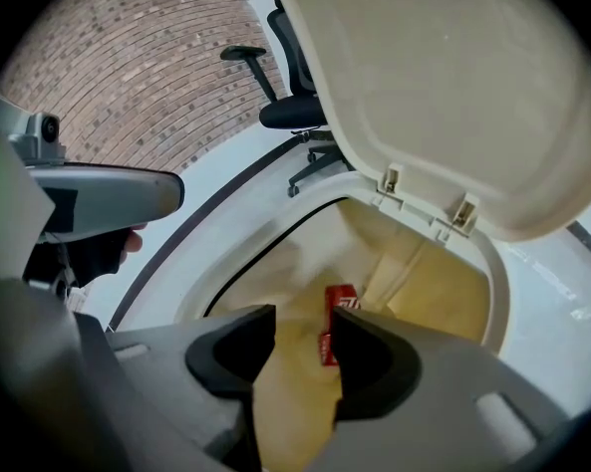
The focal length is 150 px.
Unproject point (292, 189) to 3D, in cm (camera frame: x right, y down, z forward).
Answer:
(-1.7, -24.9, 78.4)

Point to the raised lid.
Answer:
(450,87)

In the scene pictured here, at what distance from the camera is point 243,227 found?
2.795 feet

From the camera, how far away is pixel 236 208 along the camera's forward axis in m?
0.978

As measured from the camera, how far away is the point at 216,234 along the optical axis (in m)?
0.898

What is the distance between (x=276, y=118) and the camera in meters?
0.426

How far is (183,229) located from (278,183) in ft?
2.490

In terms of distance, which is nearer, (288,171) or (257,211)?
(257,211)

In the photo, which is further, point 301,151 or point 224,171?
point 301,151

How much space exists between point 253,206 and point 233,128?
62.4cm

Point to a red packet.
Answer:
[340, 300]

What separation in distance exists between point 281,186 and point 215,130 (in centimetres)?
62.3

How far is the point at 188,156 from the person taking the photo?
0.815 meters

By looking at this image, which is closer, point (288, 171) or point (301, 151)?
point (288, 171)

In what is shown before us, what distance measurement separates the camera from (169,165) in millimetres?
759

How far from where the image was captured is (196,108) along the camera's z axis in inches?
27.07

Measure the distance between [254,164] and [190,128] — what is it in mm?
535

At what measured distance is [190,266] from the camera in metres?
0.833

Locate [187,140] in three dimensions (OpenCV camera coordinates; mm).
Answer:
(-705, -611, 761)
